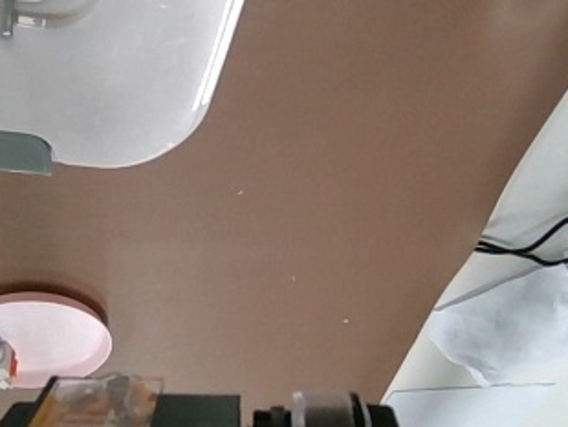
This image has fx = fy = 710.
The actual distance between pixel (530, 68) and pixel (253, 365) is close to 53.1 centimetres.
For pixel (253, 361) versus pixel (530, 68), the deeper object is pixel (253, 361).
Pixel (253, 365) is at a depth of 96.5 centimetres.
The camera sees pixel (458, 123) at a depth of 68.8 centimetres.
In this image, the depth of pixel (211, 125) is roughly 63.1 centimetres.
